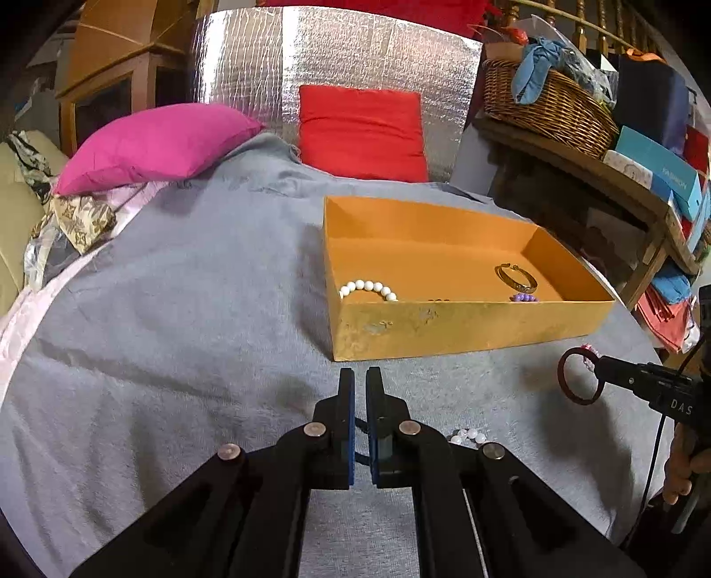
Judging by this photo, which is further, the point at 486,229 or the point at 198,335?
the point at 486,229

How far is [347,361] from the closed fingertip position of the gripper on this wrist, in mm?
82

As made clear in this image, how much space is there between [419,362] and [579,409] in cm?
17.9

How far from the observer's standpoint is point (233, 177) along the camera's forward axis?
1.437 ft

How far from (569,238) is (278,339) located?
1001 mm

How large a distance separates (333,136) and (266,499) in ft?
2.721

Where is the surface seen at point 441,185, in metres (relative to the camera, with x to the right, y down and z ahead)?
(0.237, -0.332, 0.678)

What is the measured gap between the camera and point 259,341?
217 millimetres

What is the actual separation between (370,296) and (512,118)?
0.745 m

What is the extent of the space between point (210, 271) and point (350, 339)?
0.630 ft

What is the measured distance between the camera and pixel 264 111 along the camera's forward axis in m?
0.710

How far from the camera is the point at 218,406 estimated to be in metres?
0.166

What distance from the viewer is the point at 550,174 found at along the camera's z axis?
80.1 cm

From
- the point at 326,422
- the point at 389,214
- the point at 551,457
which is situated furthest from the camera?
the point at 389,214

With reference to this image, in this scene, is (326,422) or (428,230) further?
(428,230)

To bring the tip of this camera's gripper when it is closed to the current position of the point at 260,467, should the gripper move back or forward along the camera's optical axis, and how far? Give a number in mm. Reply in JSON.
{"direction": "back", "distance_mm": 70}

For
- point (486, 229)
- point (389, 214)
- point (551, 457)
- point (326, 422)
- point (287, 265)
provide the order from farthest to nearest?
point (486, 229) > point (389, 214) > point (287, 265) > point (551, 457) > point (326, 422)

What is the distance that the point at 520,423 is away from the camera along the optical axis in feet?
0.580

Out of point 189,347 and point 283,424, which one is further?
point 189,347

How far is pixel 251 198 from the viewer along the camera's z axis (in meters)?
0.423

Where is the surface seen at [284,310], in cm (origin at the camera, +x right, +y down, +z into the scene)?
(-6.6, 0.5, 24.8)

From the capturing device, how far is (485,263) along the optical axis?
0.356m

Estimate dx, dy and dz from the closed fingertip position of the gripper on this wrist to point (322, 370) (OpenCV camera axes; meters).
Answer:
(-0.025, 0.015, 0.074)

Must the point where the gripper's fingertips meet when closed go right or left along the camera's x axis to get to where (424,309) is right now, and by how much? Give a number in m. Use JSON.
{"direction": "right", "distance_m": 0.047}

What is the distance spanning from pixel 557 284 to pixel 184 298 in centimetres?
50.2

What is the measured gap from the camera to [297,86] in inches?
26.27

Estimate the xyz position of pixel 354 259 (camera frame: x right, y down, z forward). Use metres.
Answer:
(-0.001, -0.054, 0.318)
